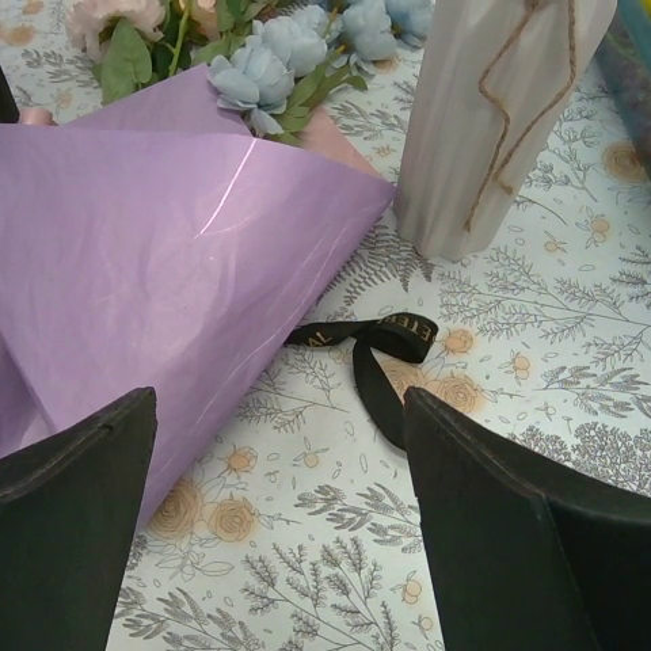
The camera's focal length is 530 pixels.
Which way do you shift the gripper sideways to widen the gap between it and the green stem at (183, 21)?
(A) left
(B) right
(B) right
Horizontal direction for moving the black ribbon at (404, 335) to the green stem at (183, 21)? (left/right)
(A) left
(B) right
(A) left
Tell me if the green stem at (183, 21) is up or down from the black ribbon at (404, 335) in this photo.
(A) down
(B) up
(B) up
